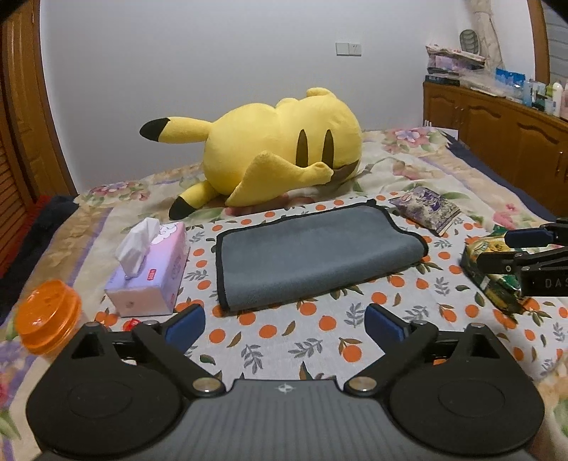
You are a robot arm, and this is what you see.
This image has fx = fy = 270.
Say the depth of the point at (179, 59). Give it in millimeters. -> 1166
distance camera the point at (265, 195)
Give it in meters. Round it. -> 0.54
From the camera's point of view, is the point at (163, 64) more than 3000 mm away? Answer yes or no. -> no
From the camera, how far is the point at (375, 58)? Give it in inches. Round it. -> 53
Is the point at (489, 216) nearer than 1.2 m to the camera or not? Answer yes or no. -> yes
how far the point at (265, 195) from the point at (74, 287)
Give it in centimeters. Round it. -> 44
